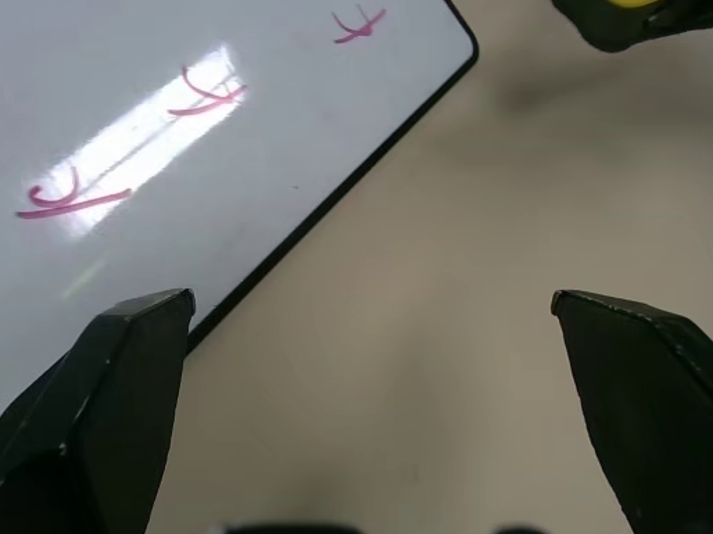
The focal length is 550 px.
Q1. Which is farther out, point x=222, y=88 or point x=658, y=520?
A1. point x=222, y=88

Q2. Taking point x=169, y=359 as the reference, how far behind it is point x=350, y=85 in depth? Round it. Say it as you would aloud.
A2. fifteen centimetres

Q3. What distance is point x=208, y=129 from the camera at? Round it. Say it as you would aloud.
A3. nineteen centimetres

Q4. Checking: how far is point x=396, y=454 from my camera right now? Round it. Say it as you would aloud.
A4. sixteen centimetres

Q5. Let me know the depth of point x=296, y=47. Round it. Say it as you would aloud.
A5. twenty-two centimetres

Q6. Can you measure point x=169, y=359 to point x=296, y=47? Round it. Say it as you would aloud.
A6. seventeen centimetres

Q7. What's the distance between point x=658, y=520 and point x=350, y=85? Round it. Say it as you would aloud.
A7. twenty centimetres

